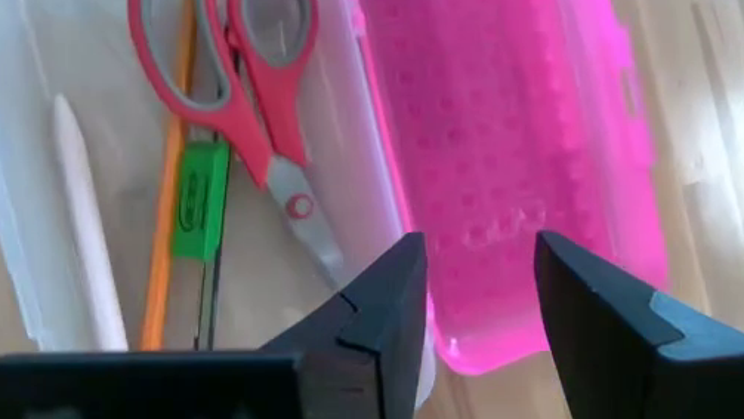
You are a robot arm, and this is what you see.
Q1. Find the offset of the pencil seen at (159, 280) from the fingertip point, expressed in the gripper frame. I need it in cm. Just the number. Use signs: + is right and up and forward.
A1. (-13, -6, 8)

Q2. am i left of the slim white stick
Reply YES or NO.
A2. NO

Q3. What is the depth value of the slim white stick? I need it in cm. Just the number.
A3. 20

